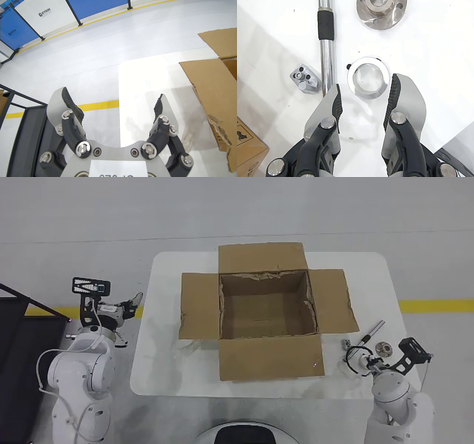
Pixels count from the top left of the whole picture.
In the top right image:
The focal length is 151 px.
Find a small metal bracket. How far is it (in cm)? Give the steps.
Pixel: (305, 78)
Opposite edges: (298, 88), (314, 72)
Apparent size = √((314 − 298)² + (88 − 72)²) = 23 px
Real size ≈ 2.9 cm
Distance = focal length × real size / apparent size = 151 × 2.9 / 23 = 19.0 cm
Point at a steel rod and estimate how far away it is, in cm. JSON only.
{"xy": [325, 17], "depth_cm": 17.0}
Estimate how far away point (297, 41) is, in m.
0.201
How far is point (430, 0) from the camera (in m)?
0.159
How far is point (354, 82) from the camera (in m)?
0.184
